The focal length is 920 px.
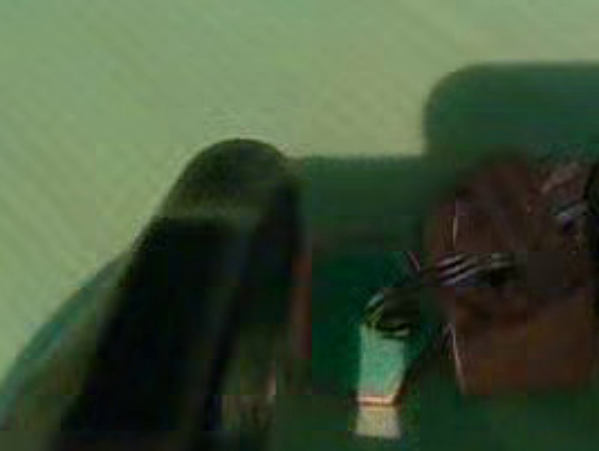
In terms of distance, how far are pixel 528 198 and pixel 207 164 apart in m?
0.04

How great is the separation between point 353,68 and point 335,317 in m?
0.04

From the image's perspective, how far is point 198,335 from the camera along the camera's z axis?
71mm

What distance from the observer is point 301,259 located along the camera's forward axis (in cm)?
11.7

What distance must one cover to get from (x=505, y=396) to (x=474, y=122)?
1.40 inches

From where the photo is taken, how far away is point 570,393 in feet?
0.34

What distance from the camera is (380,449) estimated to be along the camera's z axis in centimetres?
11.0

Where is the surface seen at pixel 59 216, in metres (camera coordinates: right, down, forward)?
(-0.035, -0.002, 0.138)

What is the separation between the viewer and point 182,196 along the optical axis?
0.09m

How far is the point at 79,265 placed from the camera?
135 millimetres

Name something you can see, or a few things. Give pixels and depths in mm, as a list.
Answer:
- keys (505, 288): 105 mm

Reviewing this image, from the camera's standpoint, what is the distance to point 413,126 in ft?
0.40

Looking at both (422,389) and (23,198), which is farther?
(23,198)

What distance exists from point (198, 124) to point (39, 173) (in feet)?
0.09

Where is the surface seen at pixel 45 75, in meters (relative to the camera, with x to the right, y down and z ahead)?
(-0.039, -0.024, 0.145)

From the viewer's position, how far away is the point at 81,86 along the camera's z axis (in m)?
0.14

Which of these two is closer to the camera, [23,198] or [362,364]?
[362,364]
